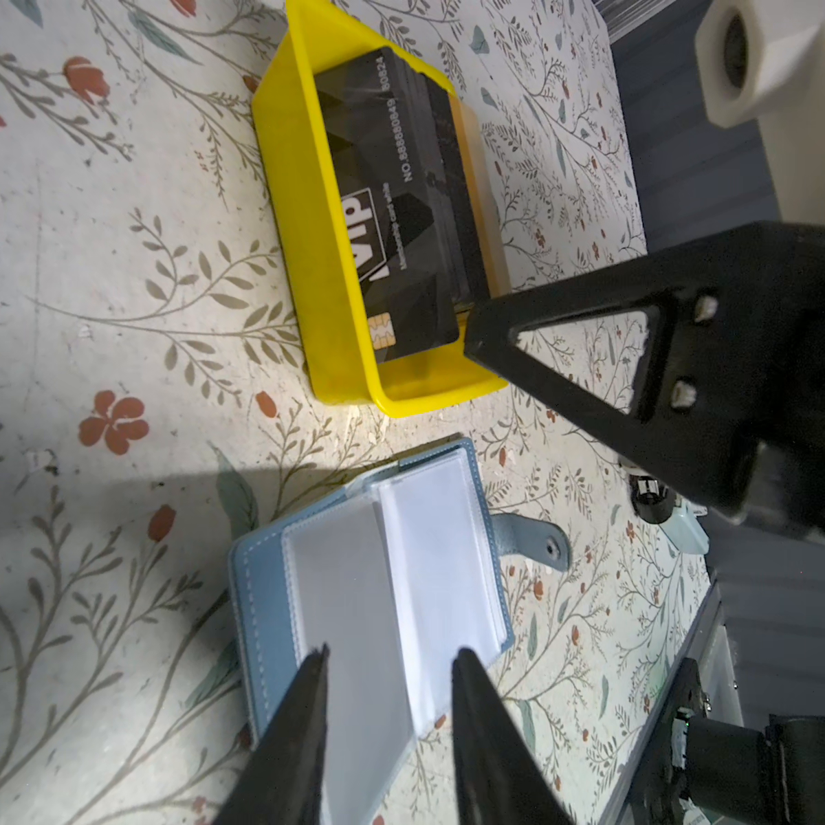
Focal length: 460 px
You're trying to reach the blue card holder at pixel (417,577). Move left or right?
right
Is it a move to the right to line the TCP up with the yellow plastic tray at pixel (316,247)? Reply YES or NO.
NO.
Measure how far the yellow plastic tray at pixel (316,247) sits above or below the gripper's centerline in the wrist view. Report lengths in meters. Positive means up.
0.064
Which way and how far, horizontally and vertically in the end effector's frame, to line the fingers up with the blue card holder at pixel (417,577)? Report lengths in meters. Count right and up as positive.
[0.013, -0.055]
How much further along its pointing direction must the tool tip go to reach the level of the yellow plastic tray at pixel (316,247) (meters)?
0.099
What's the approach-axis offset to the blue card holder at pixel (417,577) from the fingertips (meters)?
0.079
